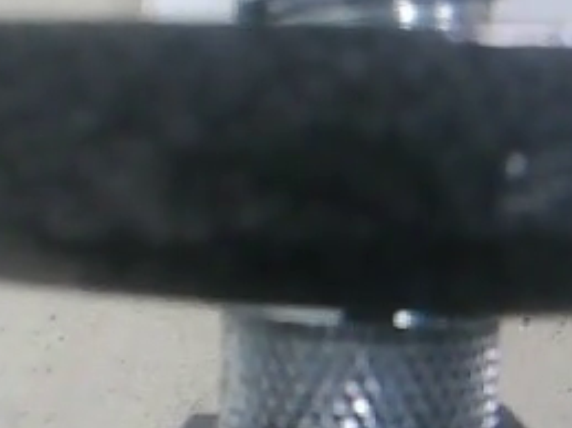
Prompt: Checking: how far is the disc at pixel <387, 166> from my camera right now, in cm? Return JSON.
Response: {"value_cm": 6.5}

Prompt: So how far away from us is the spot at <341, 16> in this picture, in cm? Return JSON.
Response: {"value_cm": 9.0}

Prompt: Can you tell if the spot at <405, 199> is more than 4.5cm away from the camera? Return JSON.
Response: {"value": true}

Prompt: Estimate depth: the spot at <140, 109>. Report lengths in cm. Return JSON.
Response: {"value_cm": 6.7}

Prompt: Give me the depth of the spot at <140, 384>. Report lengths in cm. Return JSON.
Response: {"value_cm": 25.6}

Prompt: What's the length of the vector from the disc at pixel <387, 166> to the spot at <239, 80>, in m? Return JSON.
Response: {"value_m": 0.010}

